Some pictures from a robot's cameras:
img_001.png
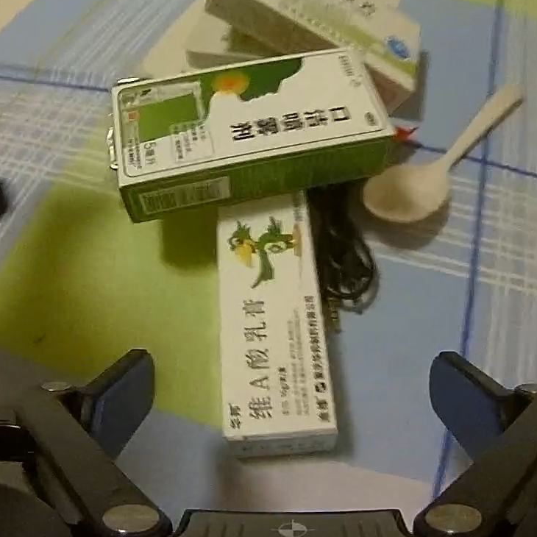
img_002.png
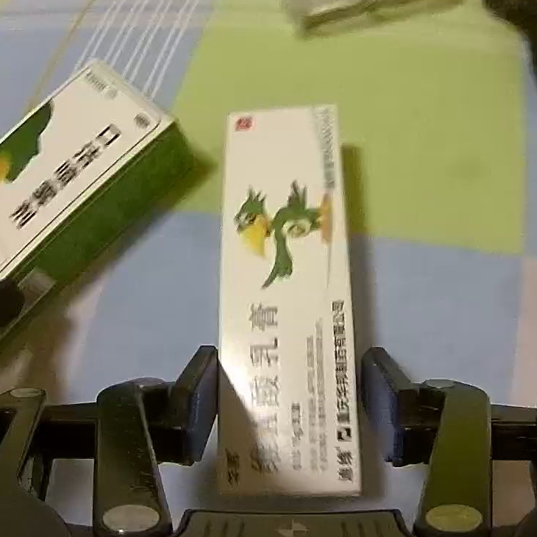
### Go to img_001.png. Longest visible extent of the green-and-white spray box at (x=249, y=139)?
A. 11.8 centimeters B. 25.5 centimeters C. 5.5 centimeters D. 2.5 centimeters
A. 11.8 centimeters

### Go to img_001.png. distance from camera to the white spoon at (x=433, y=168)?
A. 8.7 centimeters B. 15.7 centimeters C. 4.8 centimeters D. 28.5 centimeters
D. 28.5 centimeters

